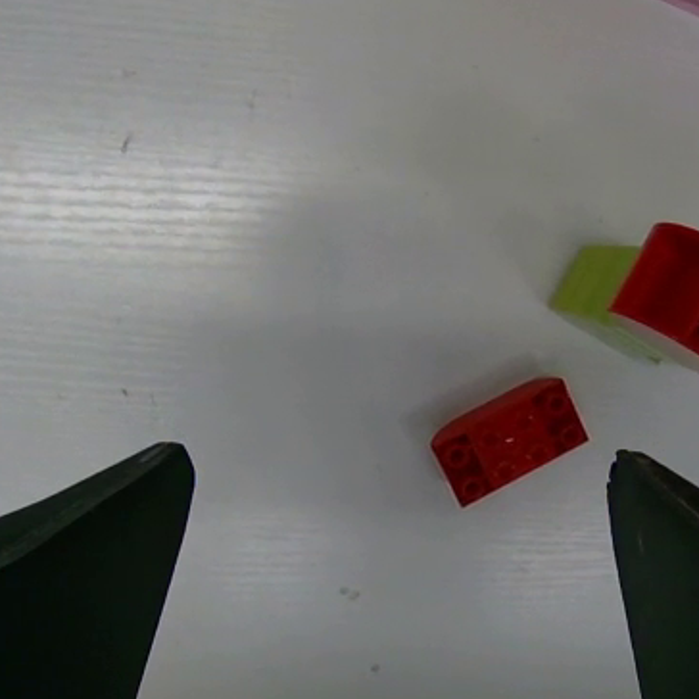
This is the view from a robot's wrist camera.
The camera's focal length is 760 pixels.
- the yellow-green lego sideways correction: 7.5 cm right
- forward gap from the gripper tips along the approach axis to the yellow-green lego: 14.2 cm
